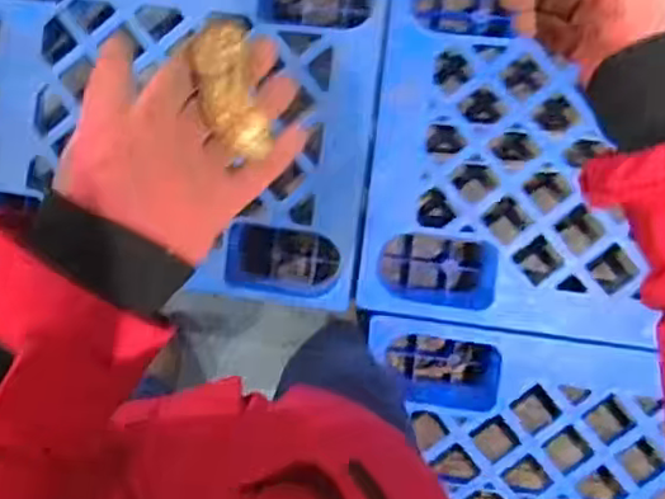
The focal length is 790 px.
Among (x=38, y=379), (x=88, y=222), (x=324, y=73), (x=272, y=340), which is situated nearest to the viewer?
(x=38, y=379)

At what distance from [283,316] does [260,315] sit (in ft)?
0.131

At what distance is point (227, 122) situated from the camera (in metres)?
0.396

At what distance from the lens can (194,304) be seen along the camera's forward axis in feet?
4.641

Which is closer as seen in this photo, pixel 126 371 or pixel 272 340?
pixel 126 371

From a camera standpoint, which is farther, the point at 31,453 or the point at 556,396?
the point at 556,396

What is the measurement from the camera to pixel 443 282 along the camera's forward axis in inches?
52.60

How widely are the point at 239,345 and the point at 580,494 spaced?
587 mm

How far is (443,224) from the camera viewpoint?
4.054ft

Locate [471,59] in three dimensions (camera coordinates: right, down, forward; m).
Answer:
(0.213, -0.296, 1.225)

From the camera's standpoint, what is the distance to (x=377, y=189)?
4.006 ft

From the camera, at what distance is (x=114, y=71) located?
0.370 metres

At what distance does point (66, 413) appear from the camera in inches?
13.96

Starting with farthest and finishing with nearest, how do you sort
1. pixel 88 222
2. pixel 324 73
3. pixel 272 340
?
pixel 272 340
pixel 324 73
pixel 88 222

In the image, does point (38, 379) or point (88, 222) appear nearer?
point (38, 379)

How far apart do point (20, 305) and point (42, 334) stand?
0.017m

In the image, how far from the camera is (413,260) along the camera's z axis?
133.2cm

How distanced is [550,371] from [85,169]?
3.356ft

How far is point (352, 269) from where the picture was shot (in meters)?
1.238

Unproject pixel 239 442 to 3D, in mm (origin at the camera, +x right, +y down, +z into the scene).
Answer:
(-59, 120, 499)

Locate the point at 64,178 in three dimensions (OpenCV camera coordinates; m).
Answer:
(-0.125, -0.033, 0.356)

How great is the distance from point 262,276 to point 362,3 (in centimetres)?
48.4

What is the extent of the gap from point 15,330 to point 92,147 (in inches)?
3.52
